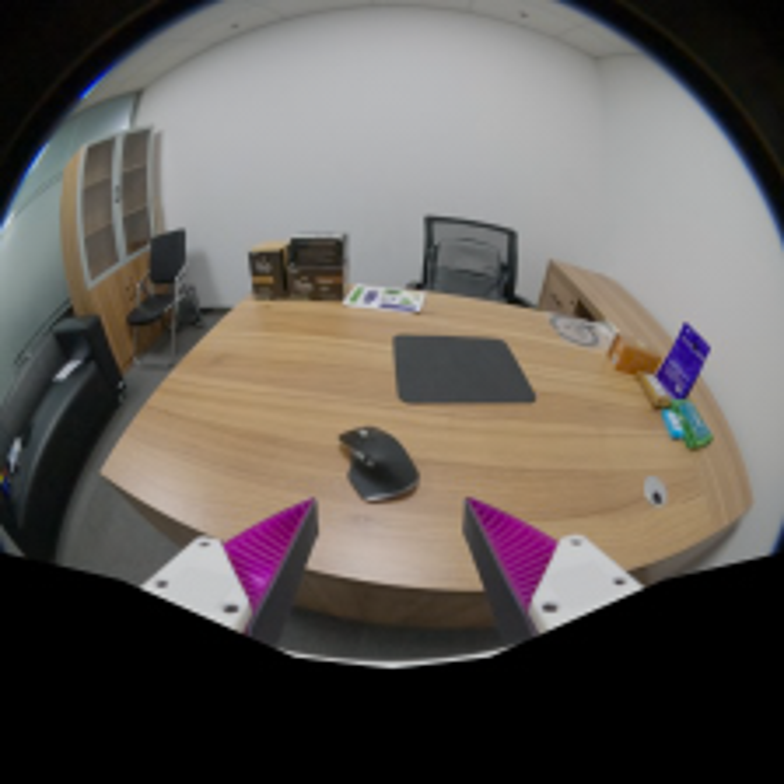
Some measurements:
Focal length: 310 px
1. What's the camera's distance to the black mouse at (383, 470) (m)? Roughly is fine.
The camera is 0.38 m from the black mouse at (383, 470).
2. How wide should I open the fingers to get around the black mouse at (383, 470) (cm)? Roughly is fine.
7 cm
